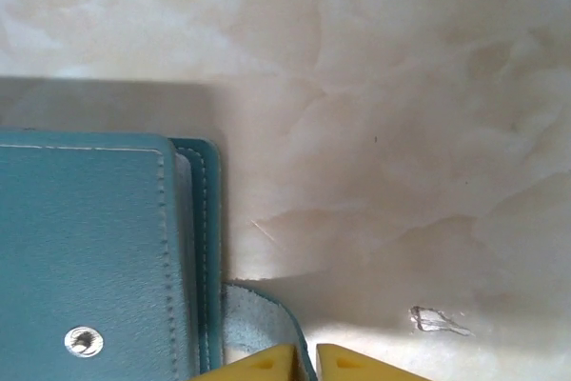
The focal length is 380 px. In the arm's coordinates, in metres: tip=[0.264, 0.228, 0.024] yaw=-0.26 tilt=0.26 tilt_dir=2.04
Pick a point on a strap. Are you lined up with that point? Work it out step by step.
Strap: pixel (259, 323)
Where the gripper would land: (316, 327)
Offset right in the image ≈ -0.017 m
Offset up in the image ≈ 0.001 m
Image right, in the arm's axes = (cos(yaw), sin(yaw)) = (cos(-0.26), sin(-0.26)) = (0.966, -0.257)
Image up, in the arm's axes = (-sin(yaw), cos(yaw)) = (0.257, 0.966)
Move = offset right × image right + offset up × image up = -0.017 × (0.966, -0.257) + 0.001 × (0.257, 0.966) = (-0.016, 0.005) m
Goal = tip + move = (0.264, 0.228) + (-0.016, 0.005) = (0.248, 0.233) m
Distance to move = √((-0.016)² + 0.005²) = 0.017 m
Lined up (within 0.02 m)? 0.017 < 0.02, so yes
